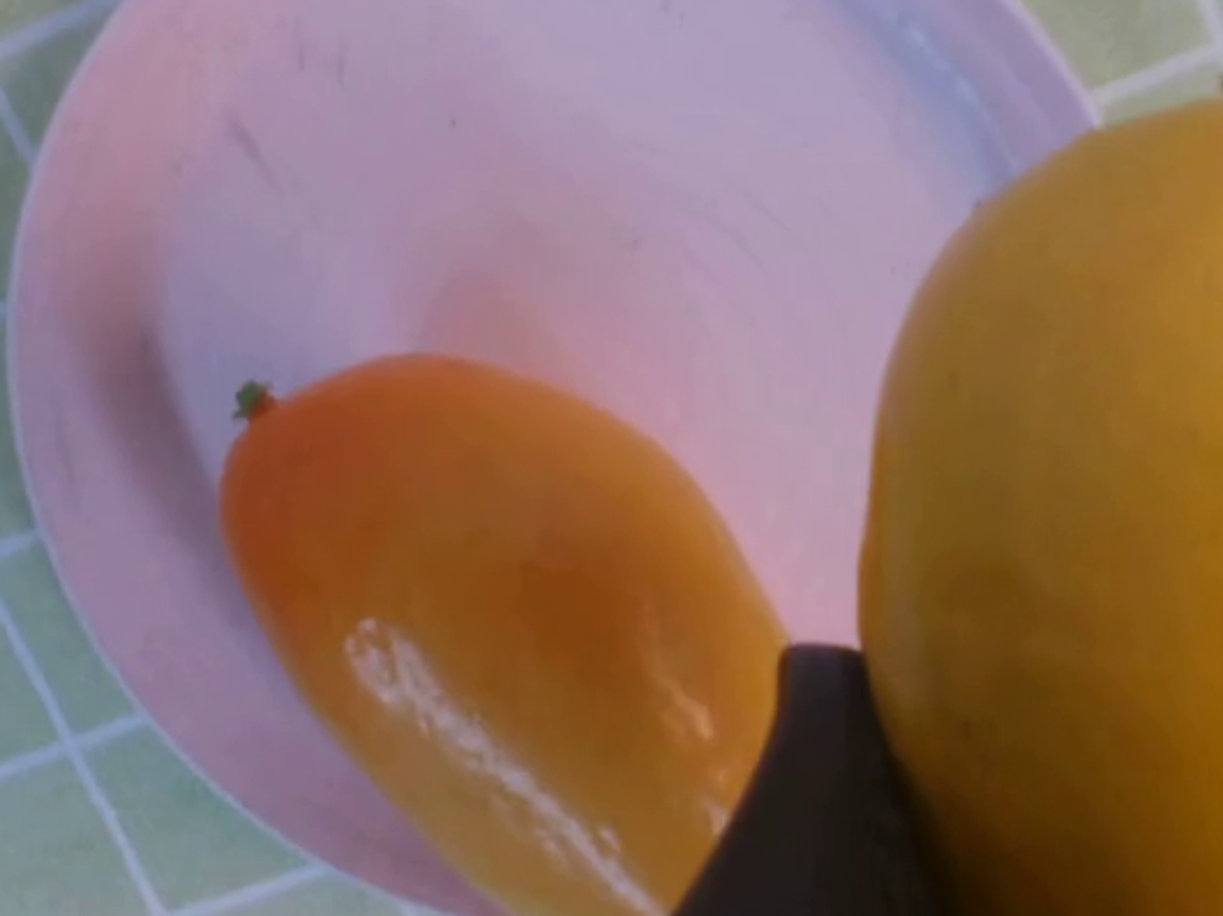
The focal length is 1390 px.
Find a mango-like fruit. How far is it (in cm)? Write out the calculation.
Location: (515, 607)
Endpoints: (358, 759), (677, 465)
Size in the image = sqrt((677 - 358)**2 + (759 - 465)**2) = 434 px
Real size ~ 6.5 cm
Depth = focal length * real size / size in the image = 1390 * 6.5 / 434 = 20.8 cm
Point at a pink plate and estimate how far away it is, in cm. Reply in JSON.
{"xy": [642, 148], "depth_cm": 23.4}
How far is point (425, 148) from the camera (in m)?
0.239
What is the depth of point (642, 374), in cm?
24.2
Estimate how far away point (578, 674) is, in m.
0.197
